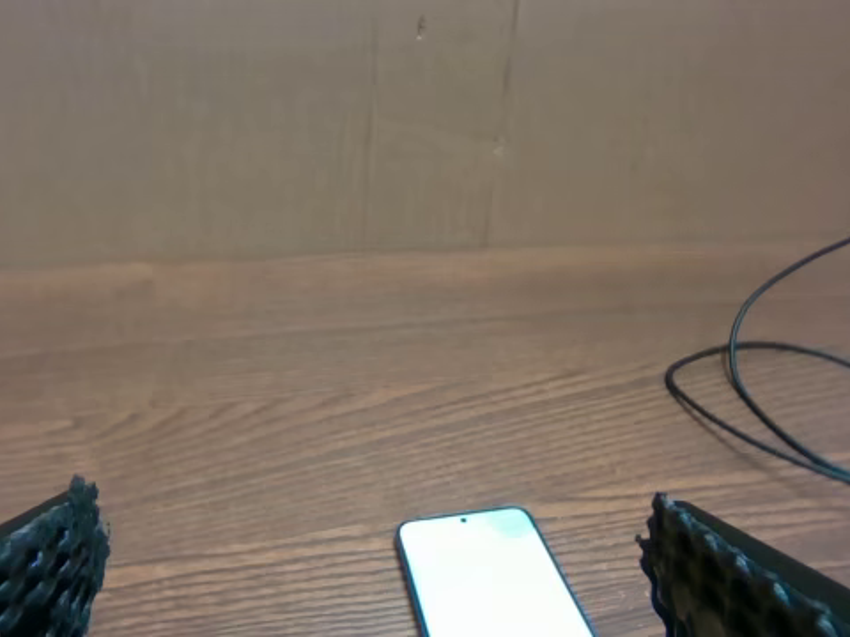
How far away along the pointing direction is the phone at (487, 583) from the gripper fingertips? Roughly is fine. approx. 0.12 meters
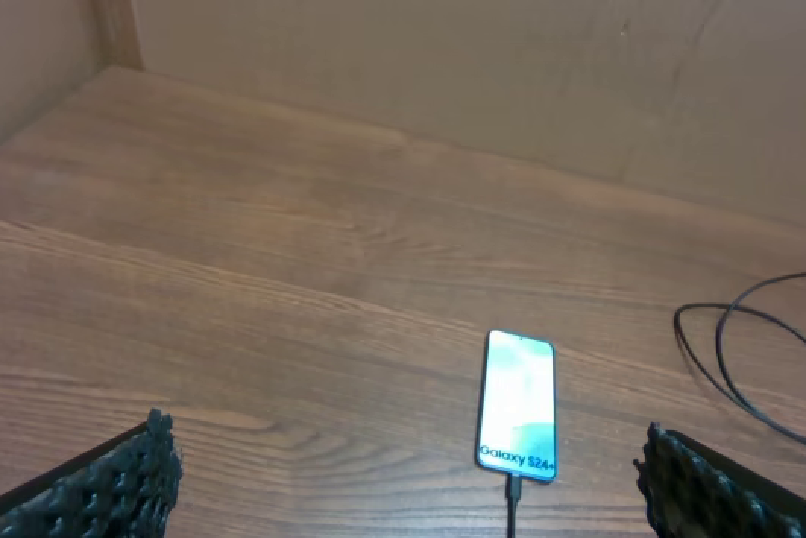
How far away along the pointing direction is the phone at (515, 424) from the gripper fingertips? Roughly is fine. approx. 0.29 meters
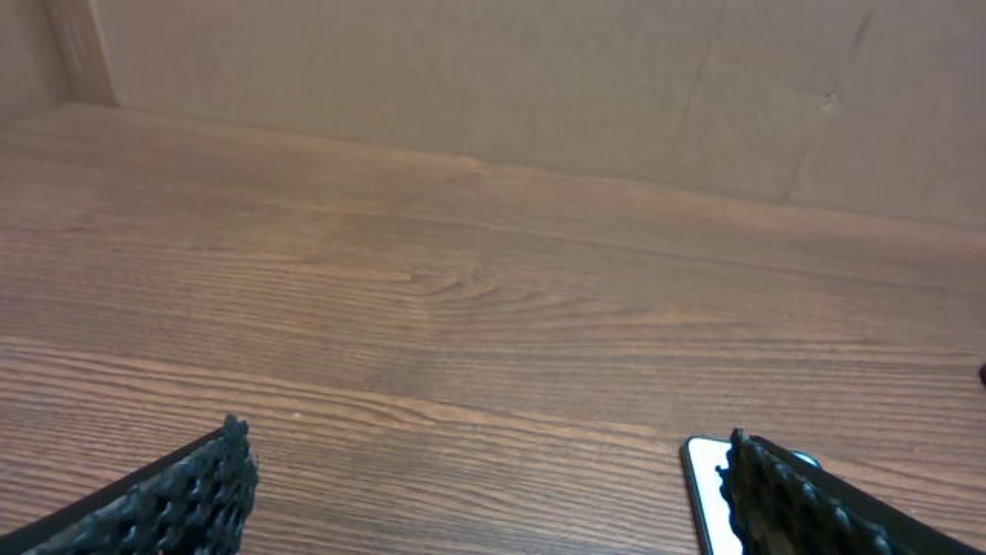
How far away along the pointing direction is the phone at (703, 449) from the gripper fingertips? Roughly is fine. approx. 0.14 meters
